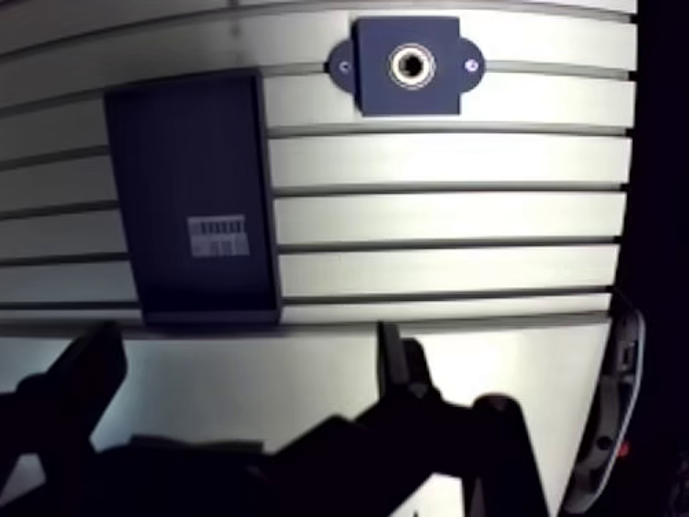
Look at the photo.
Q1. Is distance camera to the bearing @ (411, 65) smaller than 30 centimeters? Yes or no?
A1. no

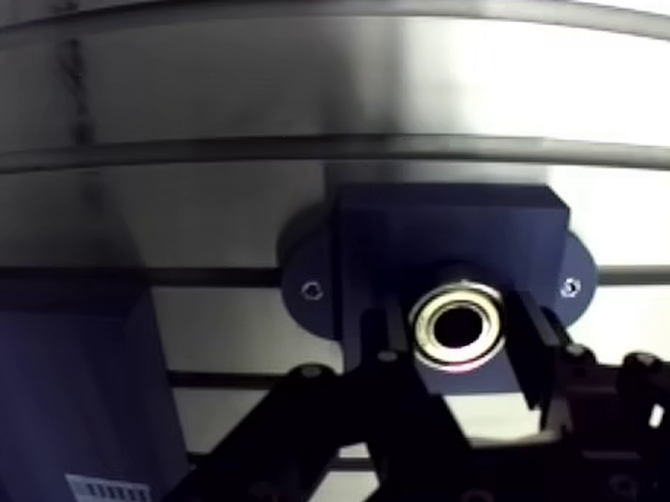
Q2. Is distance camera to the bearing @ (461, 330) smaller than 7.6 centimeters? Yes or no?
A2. no

